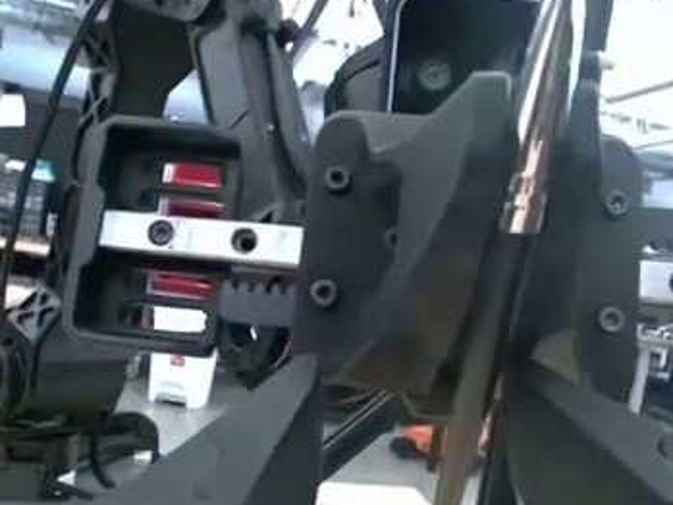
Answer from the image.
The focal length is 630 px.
[request] How far from the camera would you say the point at (x=502, y=8) is? In inches, please. Return JSON.
[reply] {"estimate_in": 6.8}
[request] How far from the camera would you say the point at (x=2, y=392) is? In inches, please. Return JSON.
[reply] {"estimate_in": 15.7}
[request] How far from the camera would you say the point at (x=637, y=33) is? In inches, please. Return JSON.
[reply] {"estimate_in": 155.8}
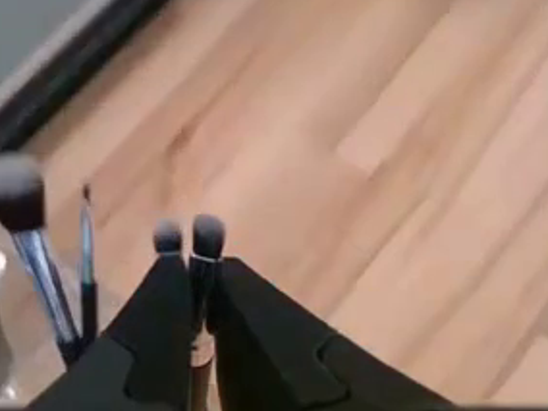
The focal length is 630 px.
[request] How far from the camera would you say the point at (x=404, y=54) is? In inches, please. Return JSON.
[reply] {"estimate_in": 14.0}
[request] How far from the camera would you say the point at (x=413, y=89) is? In inches, please. Return JSON.
[reply] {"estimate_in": 13.6}
[request] How far from the camera would you say the point at (x=12, y=352) is? In inches, please. Return JSON.
[reply] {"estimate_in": 11.3}
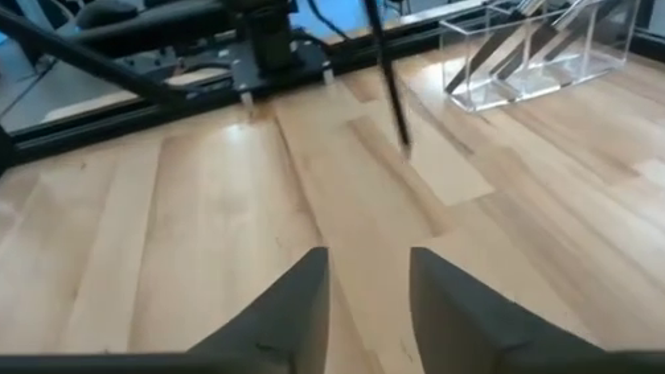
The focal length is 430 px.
[request] How far from the camera would you say the point at (x=369, y=243) is? In inches, please. Return JSON.
[reply] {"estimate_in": 11.7}
[request] How far from the camera would you say the point at (x=286, y=87) is? In inches, please. Return JSON.
[reply] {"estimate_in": 21.3}
[request] How far from the camera would you say the point at (x=4, y=136) is? In inches, please. Return JSON.
[reply] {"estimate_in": 19.6}
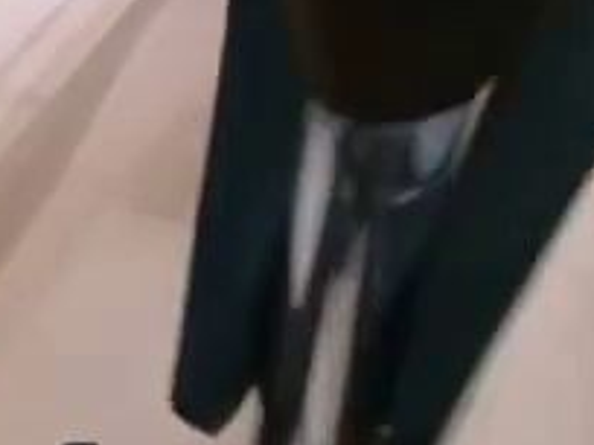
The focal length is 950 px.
[request] How far from the camera would you say the ferrule at pixel (x=339, y=277) is? In inches, please. Return JSON.
[reply] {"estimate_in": 3.1}
[request] How far from the camera would you say the point at (x=7, y=213) is? In inches, please. Return JSON.
[reply] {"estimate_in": 12.2}
[request] How far from the camera would you say the point at (x=225, y=225) is? In inches, please. Return JSON.
[reply] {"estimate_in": 3.1}
